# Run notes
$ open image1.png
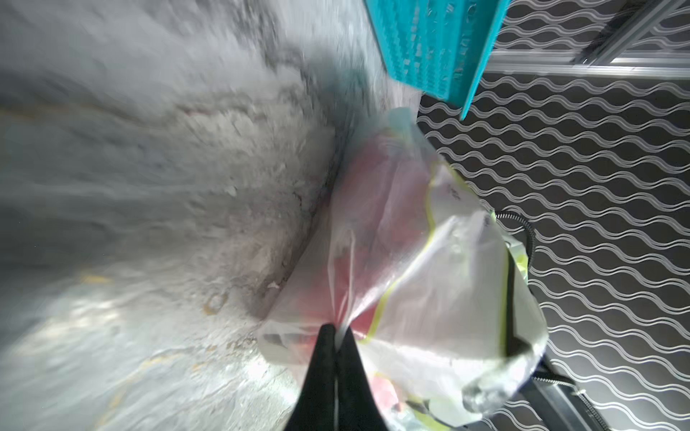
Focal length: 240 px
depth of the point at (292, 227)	17.4 cm.
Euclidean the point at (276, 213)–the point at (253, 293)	4.8 cm.
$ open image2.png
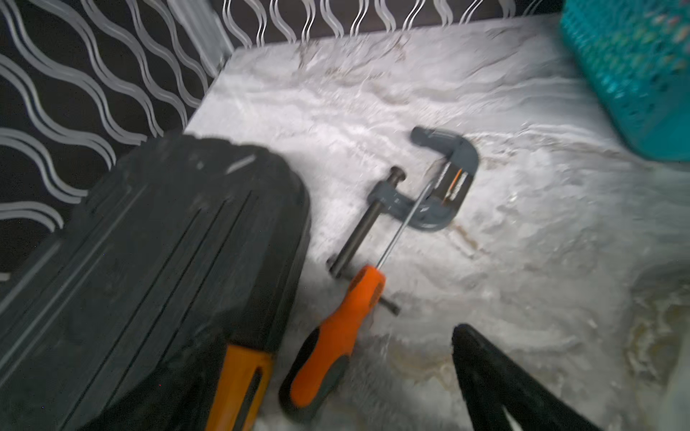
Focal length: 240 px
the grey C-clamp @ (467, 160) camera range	19.8 cm.
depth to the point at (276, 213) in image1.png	15.3 cm.
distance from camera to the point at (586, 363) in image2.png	12.7 cm.
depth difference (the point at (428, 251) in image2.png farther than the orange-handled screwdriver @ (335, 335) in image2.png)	4.1 cm.
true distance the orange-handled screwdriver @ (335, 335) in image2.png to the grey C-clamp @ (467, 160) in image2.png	16.1 cm.
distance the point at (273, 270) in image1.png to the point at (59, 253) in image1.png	10.7 cm.
